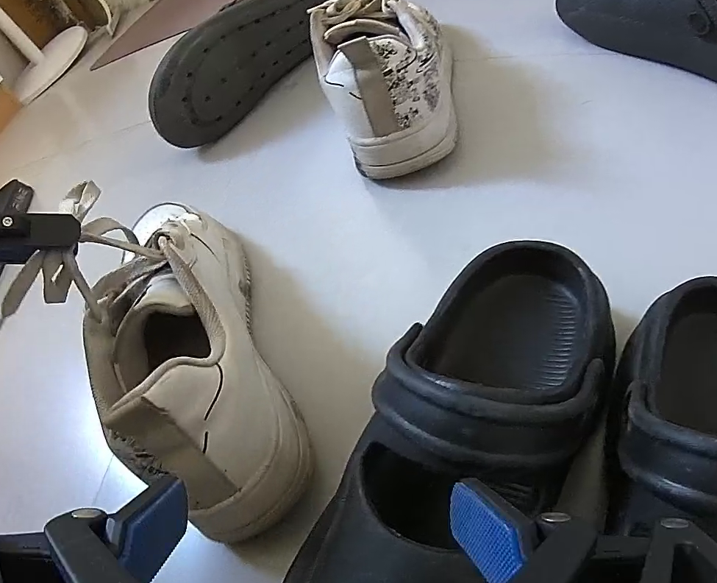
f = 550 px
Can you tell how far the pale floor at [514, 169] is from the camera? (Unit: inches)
Roughly 15.6 inches from the viewpoint.
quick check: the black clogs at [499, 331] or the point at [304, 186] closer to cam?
the black clogs at [499, 331]
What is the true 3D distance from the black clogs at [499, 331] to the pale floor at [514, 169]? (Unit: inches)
The distance is about 7.1 inches.
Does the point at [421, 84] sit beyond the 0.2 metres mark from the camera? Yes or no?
yes
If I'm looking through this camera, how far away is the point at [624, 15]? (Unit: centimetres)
It's 41.5 centimetres away.
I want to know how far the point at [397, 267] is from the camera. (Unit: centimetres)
Roughly 37.2 centimetres.
